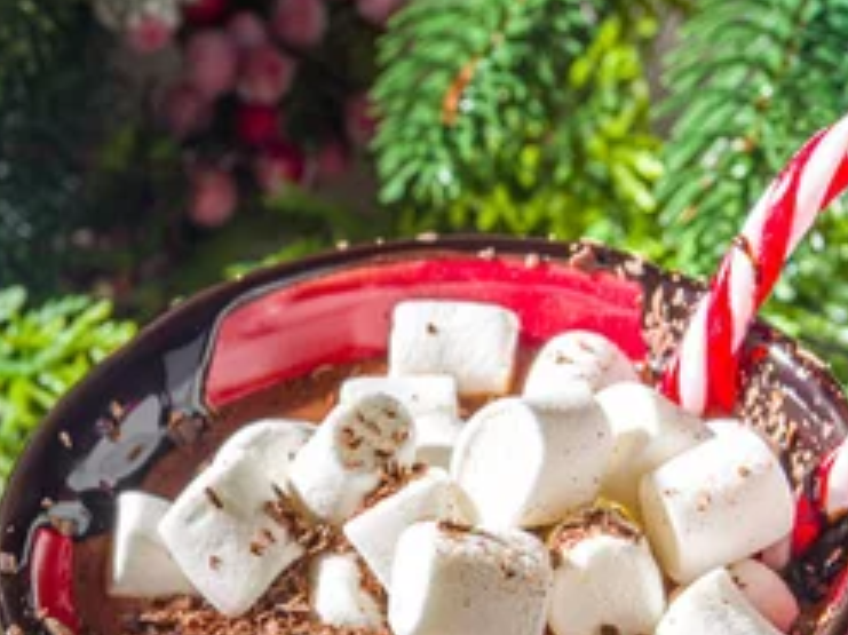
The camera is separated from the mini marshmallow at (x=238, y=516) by 35.7cm.
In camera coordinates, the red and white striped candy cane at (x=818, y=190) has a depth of 36.1cm.
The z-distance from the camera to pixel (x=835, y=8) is 45.4cm.
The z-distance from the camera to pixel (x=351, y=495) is 36.1cm.
